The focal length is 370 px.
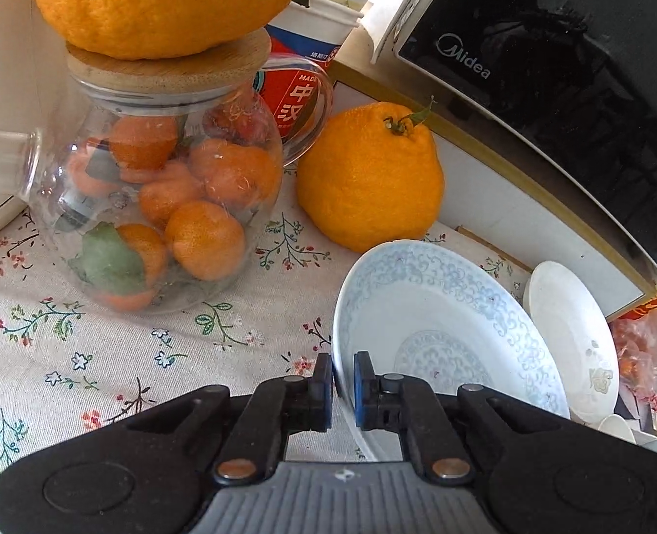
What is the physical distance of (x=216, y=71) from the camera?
101mm

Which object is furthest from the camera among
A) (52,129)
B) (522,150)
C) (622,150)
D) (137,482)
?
(522,150)

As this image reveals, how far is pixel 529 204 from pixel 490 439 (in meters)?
0.294

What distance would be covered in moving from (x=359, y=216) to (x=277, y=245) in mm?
54

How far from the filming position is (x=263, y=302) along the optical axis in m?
0.201

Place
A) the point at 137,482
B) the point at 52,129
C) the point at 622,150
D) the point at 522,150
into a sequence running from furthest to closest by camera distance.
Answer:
the point at 522,150, the point at 622,150, the point at 52,129, the point at 137,482

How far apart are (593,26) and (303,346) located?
0.265 meters

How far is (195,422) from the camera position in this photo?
0.240 feet

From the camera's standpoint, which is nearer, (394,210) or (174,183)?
(174,183)

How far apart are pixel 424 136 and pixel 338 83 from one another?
0.331 feet

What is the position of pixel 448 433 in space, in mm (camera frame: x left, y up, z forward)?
(-26, -36, 70)

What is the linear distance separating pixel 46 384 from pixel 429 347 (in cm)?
20.1

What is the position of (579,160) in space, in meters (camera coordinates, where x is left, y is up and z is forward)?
(-0.185, 0.081, 0.214)

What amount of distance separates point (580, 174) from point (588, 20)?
0.123 m

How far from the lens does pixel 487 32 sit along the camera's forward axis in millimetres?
165

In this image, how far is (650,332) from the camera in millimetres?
437

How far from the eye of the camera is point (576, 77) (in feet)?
0.555

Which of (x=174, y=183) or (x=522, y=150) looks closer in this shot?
(x=174, y=183)

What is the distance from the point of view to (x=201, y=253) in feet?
0.536

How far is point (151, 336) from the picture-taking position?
0.160m

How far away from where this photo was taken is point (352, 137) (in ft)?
0.655

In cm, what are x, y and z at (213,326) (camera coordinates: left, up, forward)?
(6.0, -3.0, 18.0)

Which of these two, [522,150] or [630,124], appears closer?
[630,124]
